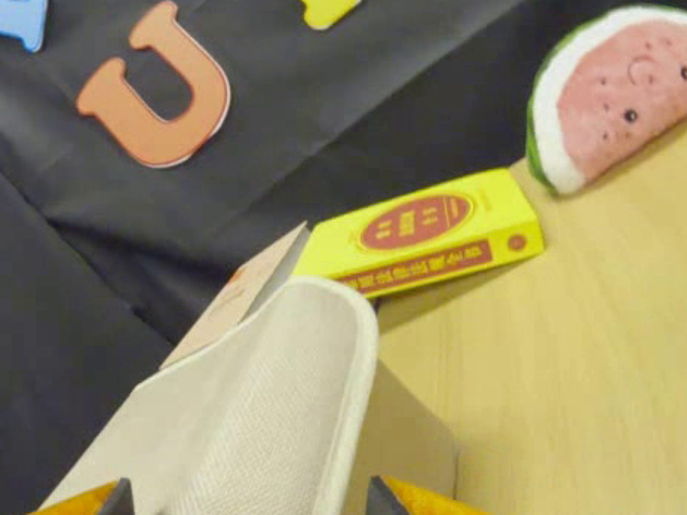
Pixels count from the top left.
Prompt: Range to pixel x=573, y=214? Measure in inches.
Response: 18.5 in

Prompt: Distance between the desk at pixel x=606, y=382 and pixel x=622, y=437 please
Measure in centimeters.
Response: 5.1 cm

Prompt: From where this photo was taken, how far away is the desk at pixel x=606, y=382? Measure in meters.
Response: 0.257 m

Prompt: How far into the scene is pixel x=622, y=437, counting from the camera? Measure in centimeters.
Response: 21.2 cm

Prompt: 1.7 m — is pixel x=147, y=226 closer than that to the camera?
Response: yep

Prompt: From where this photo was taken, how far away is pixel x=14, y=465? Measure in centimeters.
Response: 70.5 cm

